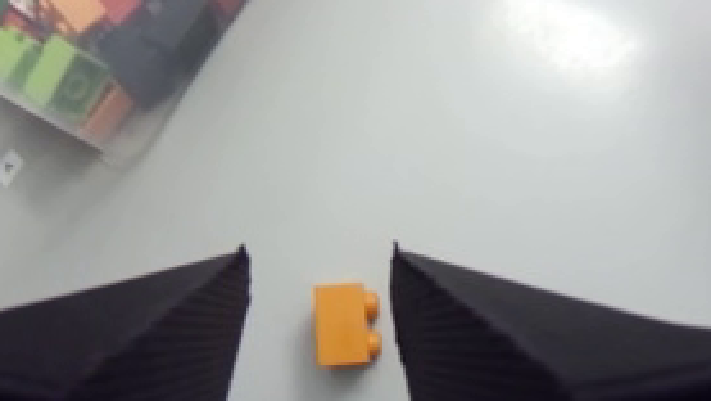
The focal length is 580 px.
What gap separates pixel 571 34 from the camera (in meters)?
0.273

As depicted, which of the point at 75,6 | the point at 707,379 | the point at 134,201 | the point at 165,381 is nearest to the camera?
the point at 707,379

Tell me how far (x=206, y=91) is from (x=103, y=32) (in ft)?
0.276

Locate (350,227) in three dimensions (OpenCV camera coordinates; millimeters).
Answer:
(-2, 12, 260)

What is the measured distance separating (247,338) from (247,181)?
7.3 cm

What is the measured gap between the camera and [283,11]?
11.48 inches

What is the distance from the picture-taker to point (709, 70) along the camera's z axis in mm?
261

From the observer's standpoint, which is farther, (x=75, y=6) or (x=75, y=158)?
(x=75, y=158)

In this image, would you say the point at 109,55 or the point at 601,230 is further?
the point at 601,230

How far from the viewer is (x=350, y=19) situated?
0.287 m

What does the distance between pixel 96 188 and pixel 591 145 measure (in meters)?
0.244

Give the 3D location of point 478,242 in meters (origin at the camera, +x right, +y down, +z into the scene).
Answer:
(0.054, 0.019, 0.252)

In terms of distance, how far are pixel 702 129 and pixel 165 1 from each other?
262 mm

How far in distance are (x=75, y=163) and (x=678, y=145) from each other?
306mm

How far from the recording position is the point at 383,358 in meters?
0.243

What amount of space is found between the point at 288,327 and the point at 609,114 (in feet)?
0.588

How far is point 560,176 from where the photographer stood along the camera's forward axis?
10.07 inches

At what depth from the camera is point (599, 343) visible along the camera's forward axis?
0.183ft

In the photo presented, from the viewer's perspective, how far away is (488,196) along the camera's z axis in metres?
0.257

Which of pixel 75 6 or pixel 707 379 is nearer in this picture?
pixel 707 379

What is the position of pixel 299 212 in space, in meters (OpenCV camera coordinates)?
(-0.025, 0.005, 0.263)

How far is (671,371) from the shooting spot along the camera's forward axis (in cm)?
4.5

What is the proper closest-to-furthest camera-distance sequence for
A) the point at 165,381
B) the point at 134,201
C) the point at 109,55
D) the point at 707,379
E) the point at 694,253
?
the point at 707,379, the point at 165,381, the point at 109,55, the point at 694,253, the point at 134,201
